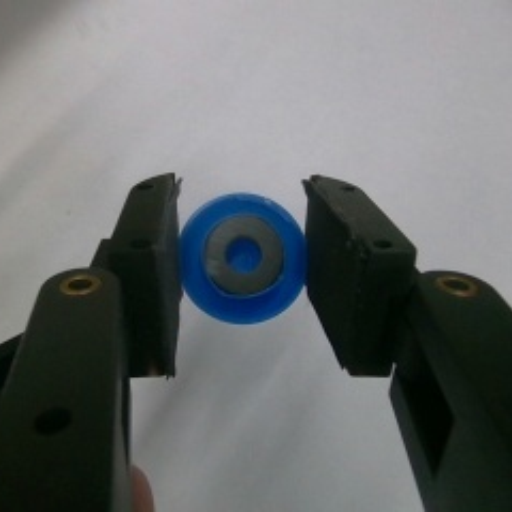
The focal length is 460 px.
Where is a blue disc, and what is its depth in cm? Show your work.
Position in the image: (240, 304)
Edge pixels: (243, 195), (243, 323)
Size in pixels = 323 − 195 = 128 px
Actual size ≈ 3.1 cm
Depth = focal length × actual size ÷ size in pixels = 460 × 3.1 ÷ 128 = 11.1 cm
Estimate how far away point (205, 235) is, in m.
0.110
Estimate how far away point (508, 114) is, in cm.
18.8
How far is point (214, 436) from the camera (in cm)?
13.9
